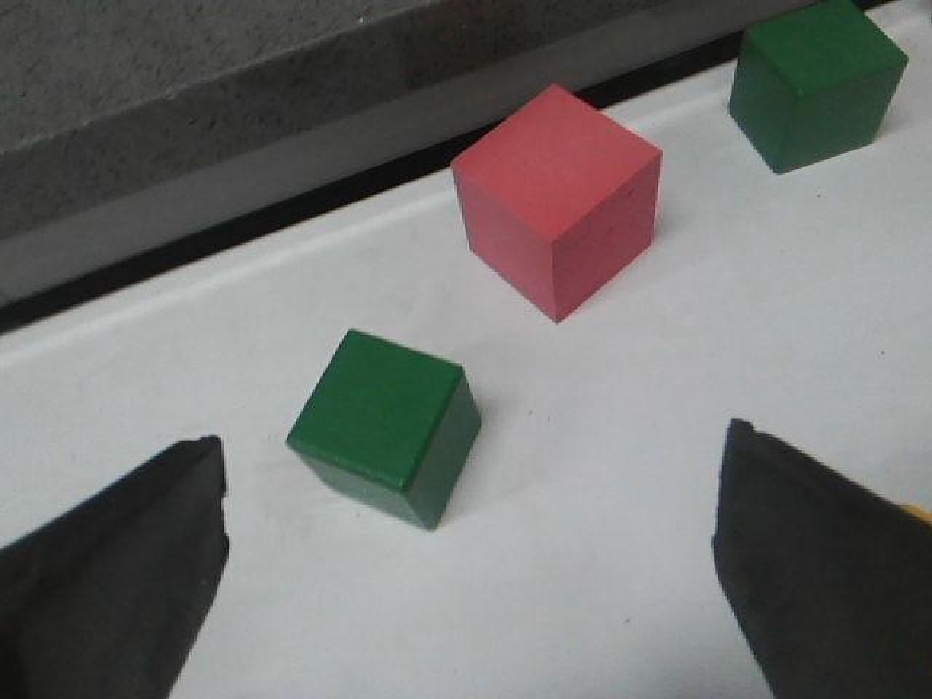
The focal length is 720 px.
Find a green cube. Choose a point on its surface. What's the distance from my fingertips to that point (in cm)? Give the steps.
Where the fingertips would meet: at (464, 524), depth ≈ 11.6 cm
Green cube: at (386, 425), depth ≈ 24.6 cm
Forward = object depth − fingertip depth = 24.6 − 11.6 = 13.0 cm
Right of the fingertips ≈ -2.7 cm
Down from the fingertips ≈ 0.3 cm
Distance = √(forward² + right² + down²) = √(13.0² + (-2.7)² + 0.3²) = 13.3 cm
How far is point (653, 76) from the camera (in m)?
0.38
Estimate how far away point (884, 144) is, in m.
0.34
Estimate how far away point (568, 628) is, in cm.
25.0
